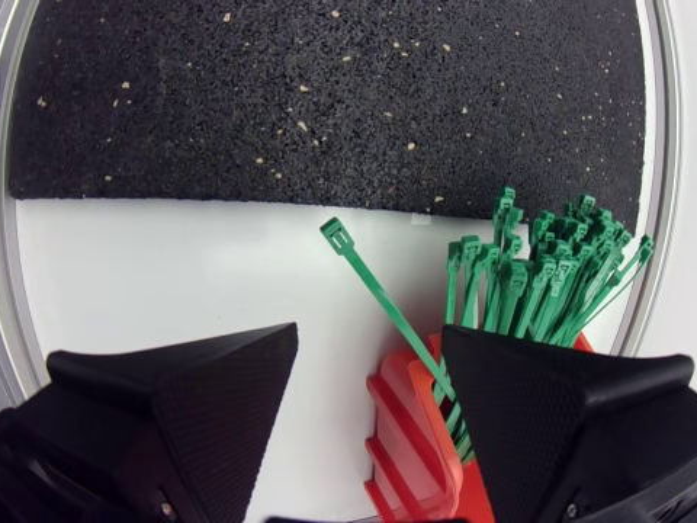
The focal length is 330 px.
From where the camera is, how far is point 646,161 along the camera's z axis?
29.1 centimetres

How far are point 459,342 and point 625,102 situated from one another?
356 millimetres

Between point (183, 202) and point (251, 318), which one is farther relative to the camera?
point (251, 318)

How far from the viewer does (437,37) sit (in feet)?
0.542

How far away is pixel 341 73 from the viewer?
159 mm

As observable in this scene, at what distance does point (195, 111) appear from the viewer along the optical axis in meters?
0.144

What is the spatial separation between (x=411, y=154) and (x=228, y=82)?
4.40 inches

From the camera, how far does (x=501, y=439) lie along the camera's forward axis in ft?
0.235

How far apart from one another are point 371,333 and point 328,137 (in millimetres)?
132

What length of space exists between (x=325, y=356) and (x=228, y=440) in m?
0.153

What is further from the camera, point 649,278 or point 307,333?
point 649,278

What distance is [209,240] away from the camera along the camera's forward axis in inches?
6.76

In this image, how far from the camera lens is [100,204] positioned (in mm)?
145

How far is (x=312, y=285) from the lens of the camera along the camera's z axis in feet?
0.656

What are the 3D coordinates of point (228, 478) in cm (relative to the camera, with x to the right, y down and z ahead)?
(-3.2, 5.6, 6.8)

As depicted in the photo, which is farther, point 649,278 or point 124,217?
point 649,278

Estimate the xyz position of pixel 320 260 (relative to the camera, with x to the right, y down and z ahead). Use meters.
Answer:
(-0.017, 0.000, 0.196)

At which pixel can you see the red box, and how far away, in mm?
[411,422], 180 mm
